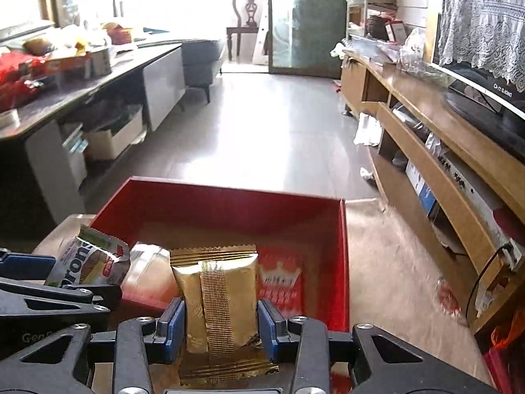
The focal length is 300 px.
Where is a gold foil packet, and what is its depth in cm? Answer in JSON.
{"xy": [218, 299], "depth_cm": 13.1}
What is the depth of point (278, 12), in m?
1.927
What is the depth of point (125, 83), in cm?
91.0
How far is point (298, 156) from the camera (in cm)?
109.4
